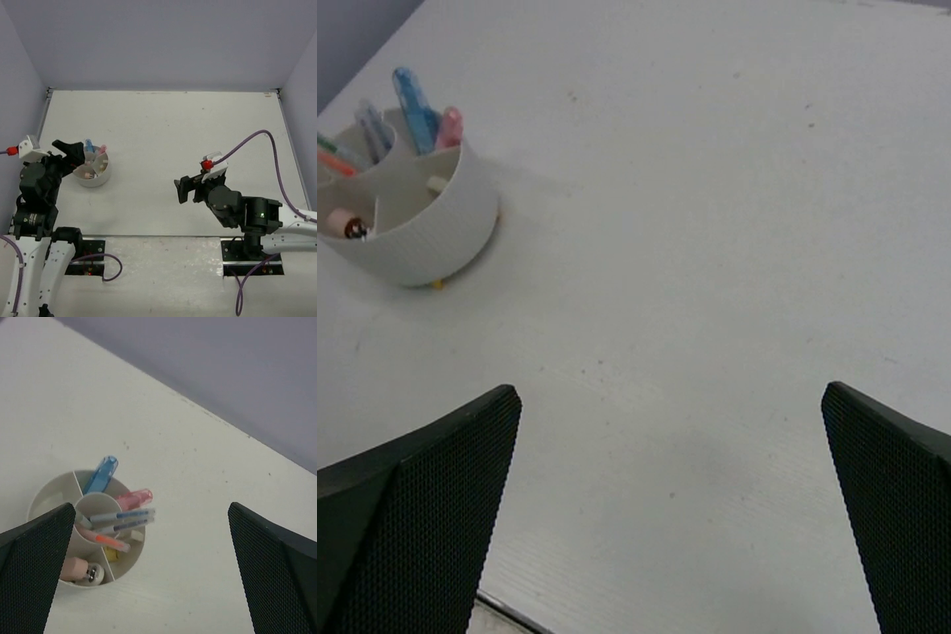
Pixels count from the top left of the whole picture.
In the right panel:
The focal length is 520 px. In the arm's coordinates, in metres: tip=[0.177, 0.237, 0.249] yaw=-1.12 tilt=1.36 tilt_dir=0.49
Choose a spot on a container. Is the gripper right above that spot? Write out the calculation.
Container: pixel (428, 238)
Where the gripper would land: (727, 510)
Offset right in the image ~ -0.233 m
Offset up in the image ~ 0.206 m
Image right, in the arm's axes = (cos(yaw), sin(yaw)) = (cos(-1.12), sin(-1.12)) = (0.436, -0.900)
Image up, in the arm's axes = (-sin(yaw), cos(yaw)) = (0.900, 0.436)
Move = offset right * image right + offset up * image up = -0.233 * (0.436, -0.900) + 0.206 * (0.900, 0.436) = (0.084, 0.300) m
New position = tip + move = (0.177, 0.237) + (0.084, 0.300) = (0.261, 0.537) m
Length of the move = sqrt(0.084**2 + 0.300**2) = 0.312 m
Lined up (within 0.02 m)? 0.312 >= 0.02, so no
